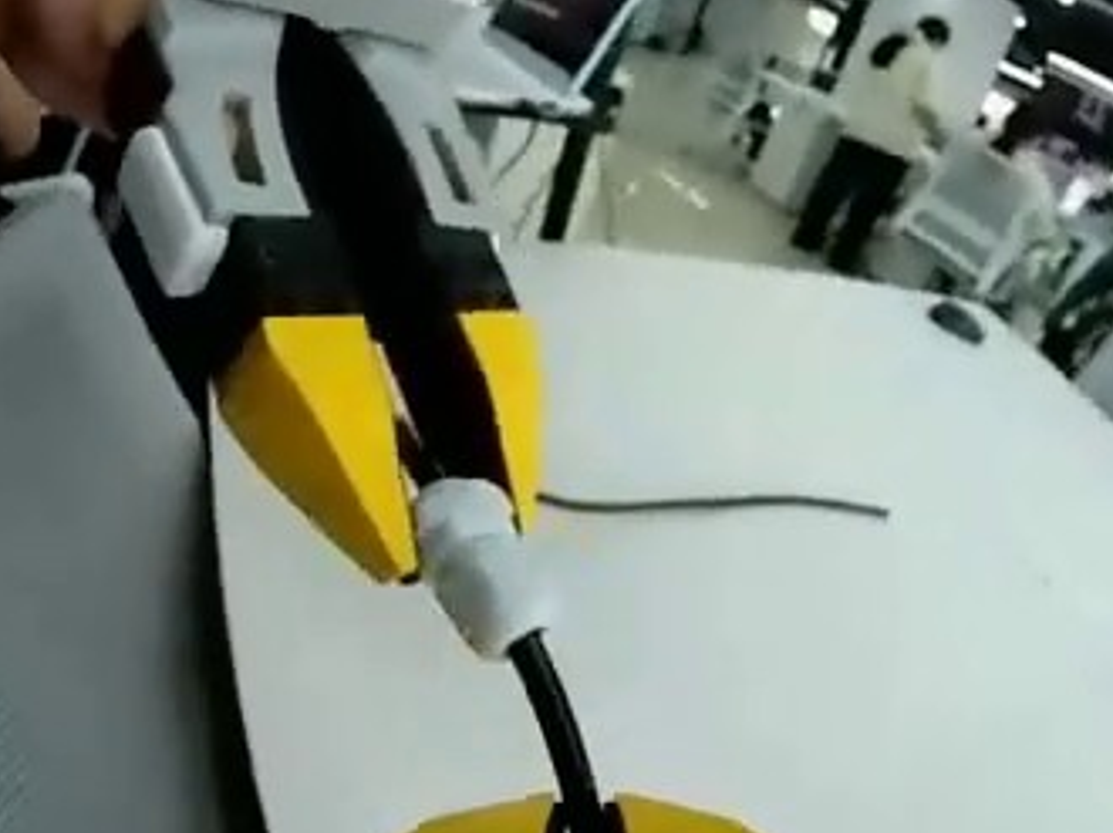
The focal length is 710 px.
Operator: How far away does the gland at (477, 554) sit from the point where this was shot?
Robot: The gland at (477, 554) sits about 12.0 cm away.
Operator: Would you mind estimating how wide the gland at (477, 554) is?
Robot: 1.9 cm
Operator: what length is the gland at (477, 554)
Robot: Looks like 3.1 cm.
